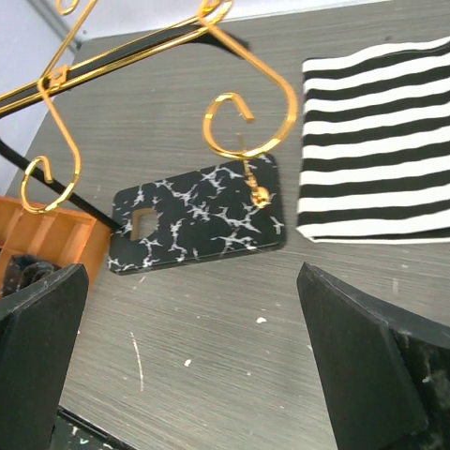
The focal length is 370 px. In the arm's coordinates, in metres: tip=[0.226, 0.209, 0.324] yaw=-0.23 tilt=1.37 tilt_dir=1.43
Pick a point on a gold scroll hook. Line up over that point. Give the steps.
Gold scroll hook: at (54, 77)
Spot straight below the gripper: (311, 363)
Offset right in the picture ≈ -0.135 m
Offset up in the picture ≈ 0.199 m
Picture right, in the arm's axes = (cos(yaw), sin(yaw)) = (cos(-0.23), sin(-0.23)) = (0.974, -0.228)
Picture up, in the arm's axes = (-sin(yaw), cos(yaw)) = (0.228, 0.974)
Move = offset right × picture right + offset up × picture up = -0.135 × (0.974, -0.228) + 0.199 × (0.228, 0.974) = (-0.086, 0.225) m
Goal = tip + move = (0.226, 0.209) + (-0.086, 0.225) = (0.140, 0.434) m
Length of the move = √((-0.086)² + 0.225²) = 0.241 m
Lined up before moving (within 0.02 m)? 0.241 ≥ 0.02, so no
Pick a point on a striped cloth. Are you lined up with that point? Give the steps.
Striped cloth: at (400, 166)
Spot straight below the gripper: (311, 363)
Offset right in the picture ≈ 0.137 m
Offset up in the picture ≈ 0.215 m
Picture right, in the arm's axes = (cos(yaw), sin(yaw)) = (cos(-0.23), sin(-0.23)) = (0.974, -0.228)
Picture up, in the arm's axes = (-sin(yaw), cos(yaw)) = (0.228, 0.974)
Move = offset right × picture right + offset up × picture up = 0.137 × (0.974, -0.228) + 0.215 × (0.228, 0.974) = (0.182, 0.178) m
Goal = tip + move = (0.226, 0.209) + (0.182, 0.178) = (0.408, 0.387) m
Length of the move = √(0.182² + 0.178²) = 0.255 m
Lined up (within 0.02 m)? 0.255 ≥ 0.02, so no
